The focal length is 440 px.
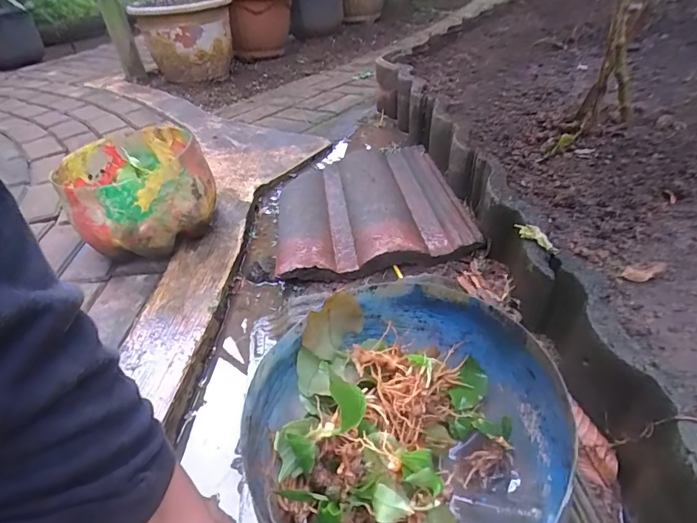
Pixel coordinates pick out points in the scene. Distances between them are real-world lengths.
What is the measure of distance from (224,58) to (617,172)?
1.901 m

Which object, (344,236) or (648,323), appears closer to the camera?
(648,323)

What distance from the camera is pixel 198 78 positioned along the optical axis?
2055 mm

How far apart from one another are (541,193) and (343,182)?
40.7 centimetres

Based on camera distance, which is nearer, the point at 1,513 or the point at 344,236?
the point at 1,513

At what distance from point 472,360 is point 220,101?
1.739 m

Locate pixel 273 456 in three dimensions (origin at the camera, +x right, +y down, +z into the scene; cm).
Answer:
(-6.6, 17.1, 38.4)

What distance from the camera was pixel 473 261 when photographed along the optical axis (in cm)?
69.1

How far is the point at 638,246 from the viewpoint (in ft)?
2.052

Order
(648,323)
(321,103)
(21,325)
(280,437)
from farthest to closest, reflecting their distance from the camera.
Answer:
(321,103), (648,323), (280,437), (21,325)

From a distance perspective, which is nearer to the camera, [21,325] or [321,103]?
[21,325]

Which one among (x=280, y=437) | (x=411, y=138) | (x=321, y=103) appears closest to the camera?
(x=280, y=437)

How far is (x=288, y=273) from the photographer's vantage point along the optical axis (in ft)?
2.233

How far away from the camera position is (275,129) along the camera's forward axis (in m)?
1.356

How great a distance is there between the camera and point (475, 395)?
417mm

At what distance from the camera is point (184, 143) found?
854 mm

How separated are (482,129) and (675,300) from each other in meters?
0.571

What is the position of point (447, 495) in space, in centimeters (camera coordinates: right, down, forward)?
(7.1, 16.8, 31.4)

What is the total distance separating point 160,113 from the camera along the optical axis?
1.524 m

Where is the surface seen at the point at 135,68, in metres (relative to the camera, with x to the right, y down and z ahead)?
(-1.071, -0.970, 2.196)

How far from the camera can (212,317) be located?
634 mm

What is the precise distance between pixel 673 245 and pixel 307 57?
218.2cm

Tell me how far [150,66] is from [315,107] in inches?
46.38
